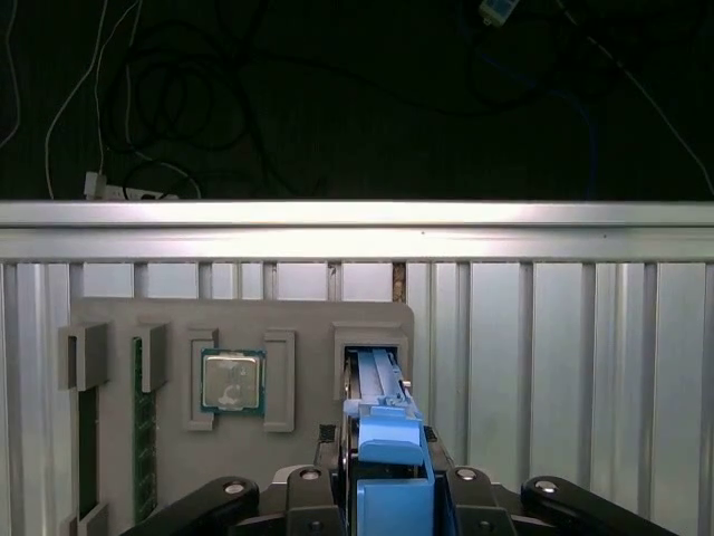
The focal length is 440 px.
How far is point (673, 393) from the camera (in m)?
0.280
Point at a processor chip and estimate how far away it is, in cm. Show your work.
Pixel: (231, 373)
Endpoints: (202, 380), (263, 382)
Apparent size = √((263 - 202)² + (382 - 380)²) = 61 px
Physical size ≈ 3.5 cm
Distance from the camera = focal length × physical size / apparent size = 440 × 3.5 / 61 = 25.2 cm
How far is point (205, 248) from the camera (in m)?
0.272
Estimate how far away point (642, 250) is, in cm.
27.6
